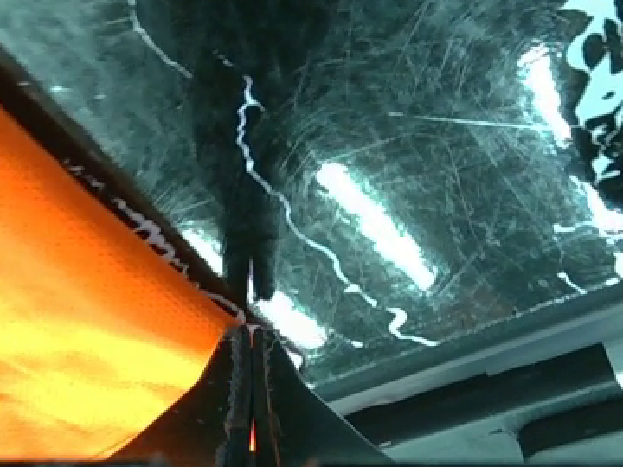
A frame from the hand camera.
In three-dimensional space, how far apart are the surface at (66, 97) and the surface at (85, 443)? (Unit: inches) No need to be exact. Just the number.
4
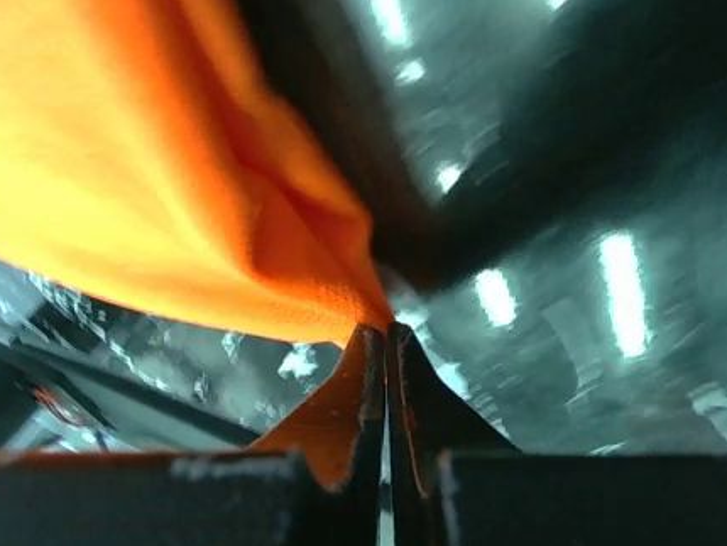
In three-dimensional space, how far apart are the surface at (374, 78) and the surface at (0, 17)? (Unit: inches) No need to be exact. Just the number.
3
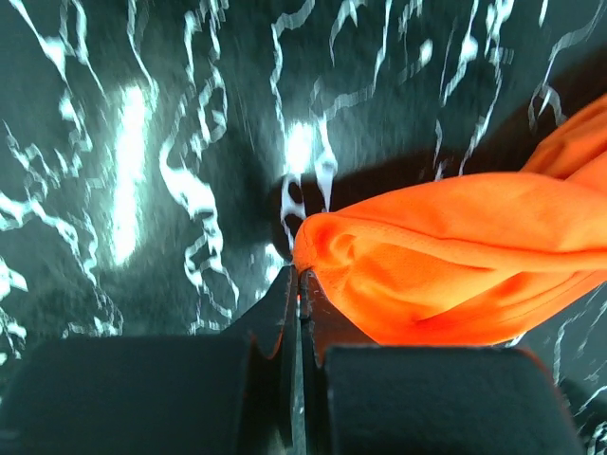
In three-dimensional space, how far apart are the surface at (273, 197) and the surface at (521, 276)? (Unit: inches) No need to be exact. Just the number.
5
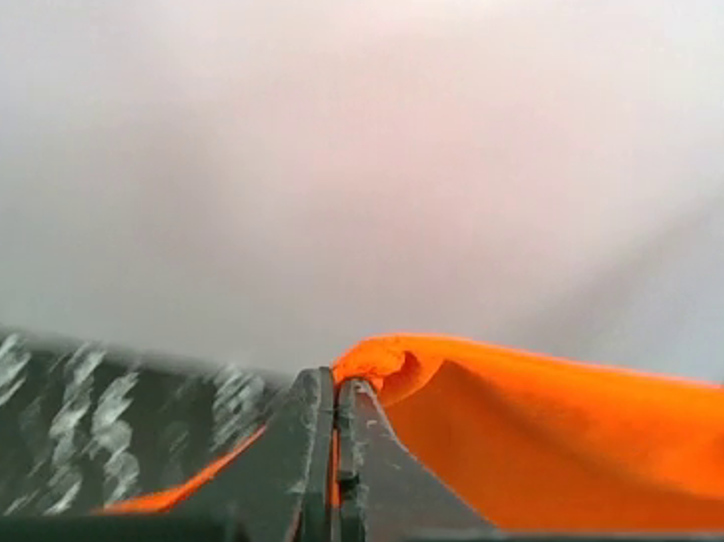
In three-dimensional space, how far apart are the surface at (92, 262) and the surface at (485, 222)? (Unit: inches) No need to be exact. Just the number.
15
